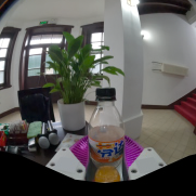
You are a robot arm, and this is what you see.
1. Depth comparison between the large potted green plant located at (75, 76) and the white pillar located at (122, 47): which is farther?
the white pillar
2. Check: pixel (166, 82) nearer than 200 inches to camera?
yes
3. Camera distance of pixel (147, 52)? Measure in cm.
roughly 251.9 centimetres
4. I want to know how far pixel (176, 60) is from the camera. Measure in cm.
roughly 213.7 centimetres
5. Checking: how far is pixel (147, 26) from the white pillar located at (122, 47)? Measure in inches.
roughly 103.7 inches
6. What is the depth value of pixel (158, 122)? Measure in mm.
roughly 1822 millimetres
